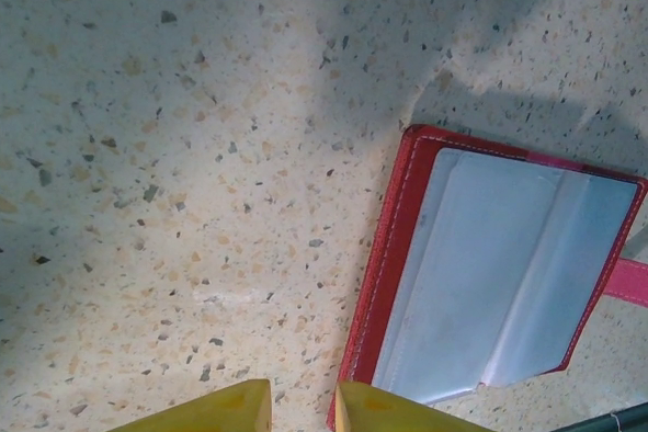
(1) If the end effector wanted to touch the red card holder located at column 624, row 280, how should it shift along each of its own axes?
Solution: right: 0.167 meters, down: 0.043 meters, forward: 0.124 meters
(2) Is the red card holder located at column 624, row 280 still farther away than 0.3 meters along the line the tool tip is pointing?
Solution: no
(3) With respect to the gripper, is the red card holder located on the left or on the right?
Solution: right
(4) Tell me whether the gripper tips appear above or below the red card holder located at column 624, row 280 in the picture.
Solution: below
